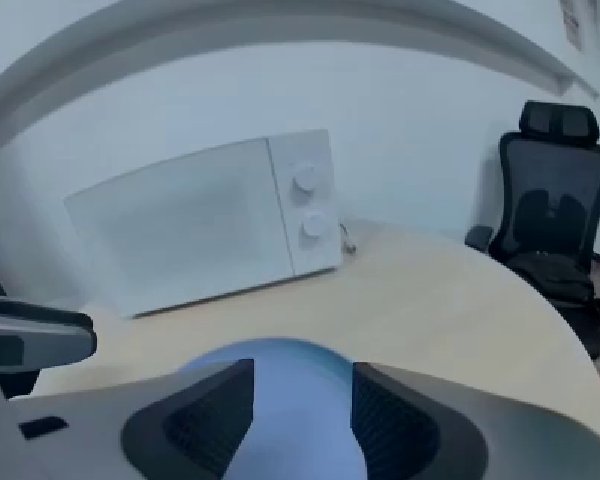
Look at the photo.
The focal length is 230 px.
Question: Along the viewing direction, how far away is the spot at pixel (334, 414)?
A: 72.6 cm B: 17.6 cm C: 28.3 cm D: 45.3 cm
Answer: B

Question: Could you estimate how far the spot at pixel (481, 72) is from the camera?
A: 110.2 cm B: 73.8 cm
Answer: B

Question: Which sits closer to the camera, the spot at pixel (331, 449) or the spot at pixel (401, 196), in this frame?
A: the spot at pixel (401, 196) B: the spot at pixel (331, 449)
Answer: B

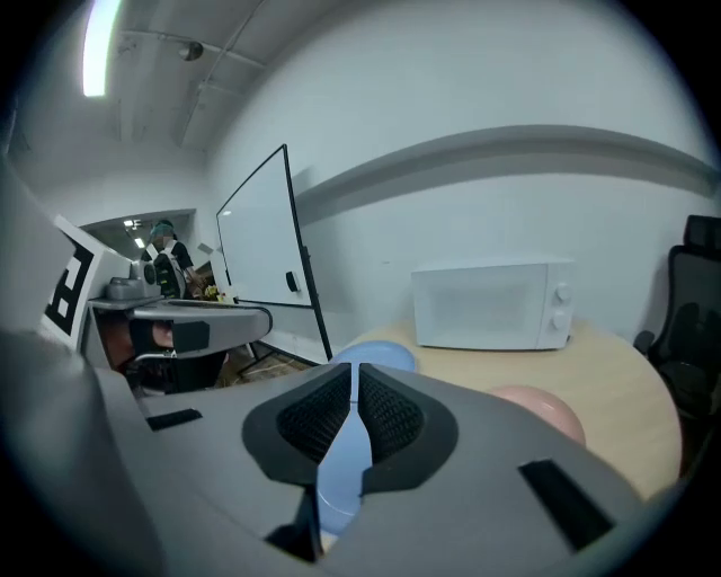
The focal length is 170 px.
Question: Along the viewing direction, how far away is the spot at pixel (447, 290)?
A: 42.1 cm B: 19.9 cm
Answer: A

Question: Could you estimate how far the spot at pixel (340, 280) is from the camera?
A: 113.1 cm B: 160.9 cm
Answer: A

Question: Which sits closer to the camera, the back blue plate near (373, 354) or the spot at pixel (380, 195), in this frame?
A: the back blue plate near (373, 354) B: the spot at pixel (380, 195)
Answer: A

